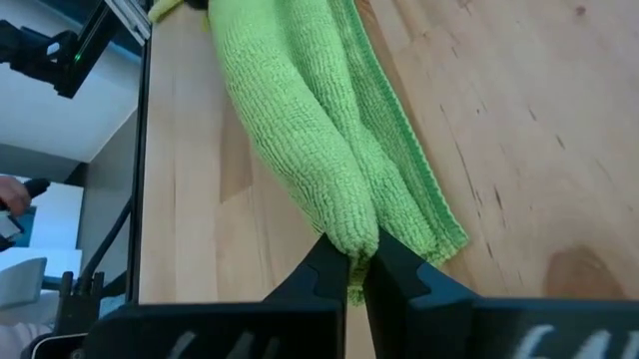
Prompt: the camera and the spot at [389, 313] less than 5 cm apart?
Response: no

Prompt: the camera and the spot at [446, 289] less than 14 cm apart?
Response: yes

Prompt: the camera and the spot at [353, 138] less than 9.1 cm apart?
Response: no

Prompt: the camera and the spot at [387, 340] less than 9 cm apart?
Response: yes

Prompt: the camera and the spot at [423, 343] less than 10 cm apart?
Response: yes

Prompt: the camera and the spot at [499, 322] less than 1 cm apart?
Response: no

